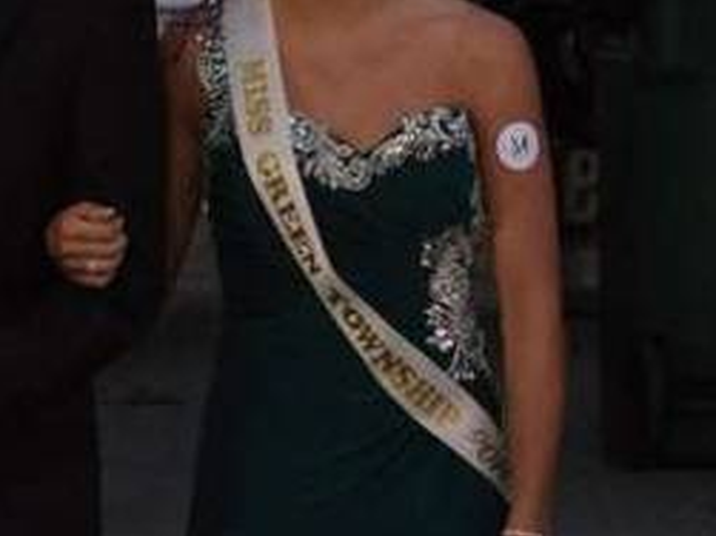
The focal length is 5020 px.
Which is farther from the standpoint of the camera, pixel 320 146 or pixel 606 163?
pixel 606 163

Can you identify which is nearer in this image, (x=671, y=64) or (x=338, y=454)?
(x=338, y=454)

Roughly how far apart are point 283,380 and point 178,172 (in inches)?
10.3

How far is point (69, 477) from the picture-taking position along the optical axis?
5.24m

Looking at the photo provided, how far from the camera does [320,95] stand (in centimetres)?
537

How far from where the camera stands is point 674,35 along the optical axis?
12499 millimetres

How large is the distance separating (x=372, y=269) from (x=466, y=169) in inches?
6.0

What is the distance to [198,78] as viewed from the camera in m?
5.44

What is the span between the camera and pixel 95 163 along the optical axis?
16.9ft

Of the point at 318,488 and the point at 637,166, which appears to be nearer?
the point at 318,488

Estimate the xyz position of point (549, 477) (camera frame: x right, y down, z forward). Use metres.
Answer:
(0.21, 0.23, 5.40)

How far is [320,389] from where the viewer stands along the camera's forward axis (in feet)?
17.6

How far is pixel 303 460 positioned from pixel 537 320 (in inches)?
11.5

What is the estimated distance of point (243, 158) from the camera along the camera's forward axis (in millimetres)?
5350

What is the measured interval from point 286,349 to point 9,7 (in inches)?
19.7

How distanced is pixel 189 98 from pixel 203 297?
12.1 meters

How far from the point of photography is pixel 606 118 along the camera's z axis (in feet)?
42.6

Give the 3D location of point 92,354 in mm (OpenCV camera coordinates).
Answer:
(-271, 89, 5129)

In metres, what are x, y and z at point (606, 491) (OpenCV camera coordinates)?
(0.61, 0.55, 12.36)

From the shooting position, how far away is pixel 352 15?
5.43 metres

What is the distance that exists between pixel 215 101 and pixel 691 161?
7114 millimetres
